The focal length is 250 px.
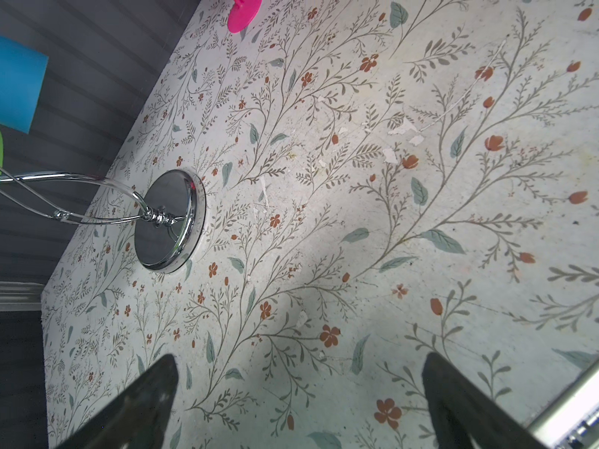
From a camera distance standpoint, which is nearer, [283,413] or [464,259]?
[464,259]

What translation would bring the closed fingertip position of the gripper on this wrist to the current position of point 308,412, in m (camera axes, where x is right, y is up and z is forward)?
(0.008, -0.097, 0.118)

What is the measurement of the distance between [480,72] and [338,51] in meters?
0.147

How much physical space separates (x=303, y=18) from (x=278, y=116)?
0.424ft

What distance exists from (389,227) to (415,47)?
16.1 centimetres

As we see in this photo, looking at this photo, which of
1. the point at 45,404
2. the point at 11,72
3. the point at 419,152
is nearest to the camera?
the point at 419,152

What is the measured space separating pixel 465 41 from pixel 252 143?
23.5 cm

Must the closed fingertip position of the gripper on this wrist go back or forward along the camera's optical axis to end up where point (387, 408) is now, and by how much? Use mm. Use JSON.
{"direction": "forward", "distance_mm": 88}

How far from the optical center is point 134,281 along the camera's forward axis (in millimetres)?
406

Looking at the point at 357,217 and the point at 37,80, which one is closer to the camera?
the point at 357,217

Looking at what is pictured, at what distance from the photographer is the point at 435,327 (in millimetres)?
178

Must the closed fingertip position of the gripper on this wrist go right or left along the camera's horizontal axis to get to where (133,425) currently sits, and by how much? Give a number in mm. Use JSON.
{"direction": "left", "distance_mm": 46}

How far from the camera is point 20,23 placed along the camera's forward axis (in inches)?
16.42

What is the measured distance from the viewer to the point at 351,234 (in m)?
0.227

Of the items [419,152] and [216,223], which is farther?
[216,223]

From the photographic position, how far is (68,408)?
0.429 meters

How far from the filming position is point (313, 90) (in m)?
0.291

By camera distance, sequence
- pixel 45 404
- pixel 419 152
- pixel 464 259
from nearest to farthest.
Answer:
pixel 464 259
pixel 419 152
pixel 45 404

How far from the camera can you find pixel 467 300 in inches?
6.76

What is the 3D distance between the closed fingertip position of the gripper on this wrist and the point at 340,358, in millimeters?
130

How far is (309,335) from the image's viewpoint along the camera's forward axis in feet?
0.744

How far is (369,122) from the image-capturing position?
0.794ft

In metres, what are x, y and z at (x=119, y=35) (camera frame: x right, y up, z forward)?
(-0.357, 0.349, 0.497)

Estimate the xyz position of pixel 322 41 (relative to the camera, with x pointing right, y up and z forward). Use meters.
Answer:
(0.028, 0.203, 0.299)

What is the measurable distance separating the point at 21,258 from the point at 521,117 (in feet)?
3.060

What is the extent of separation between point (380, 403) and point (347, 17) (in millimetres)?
358

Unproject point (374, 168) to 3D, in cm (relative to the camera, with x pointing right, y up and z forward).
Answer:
(6.8, 4.8, 22.9)
